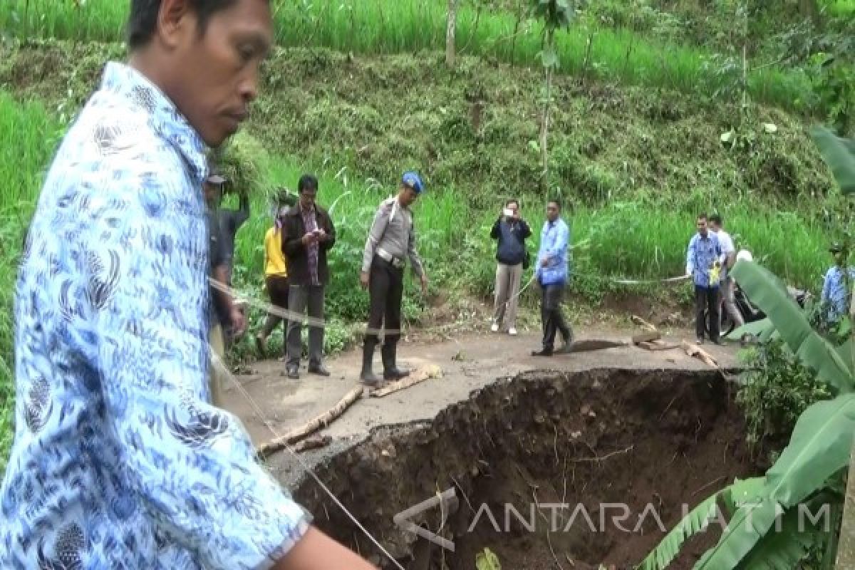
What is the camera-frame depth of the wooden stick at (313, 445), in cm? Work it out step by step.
Edge pixels: (294, 448), (332, 439)
True size parallel to the image plane: about 25.9 cm
Apparent size = sqrt((332 - 294)^2 + (448 - 439)^2) = 39 px
Focal length: about 880 px
Distance = focal length * true size / apparent size = 880 * 25.9 / 39 = 584.4 cm
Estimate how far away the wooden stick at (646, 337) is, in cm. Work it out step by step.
Edge pixels: (631, 340), (661, 334)
True size parallel to the image plane: about 32.6 cm
Apparent size = sqrt((661 - 631)^2 + (340 - 334)^2) = 31 px
Distance = focal length * true size / apparent size = 880 * 32.6 / 31 = 925.4 cm
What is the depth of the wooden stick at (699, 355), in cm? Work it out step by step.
Edge pixels: (682, 344), (717, 362)
True size parallel to the image plane: about 41.0 cm
Apparent size = sqrt((717 - 682)^2 + (362 - 344)^2) = 39 px
Distance = focal length * true size / apparent size = 880 * 41.0 / 39 = 925.1 cm
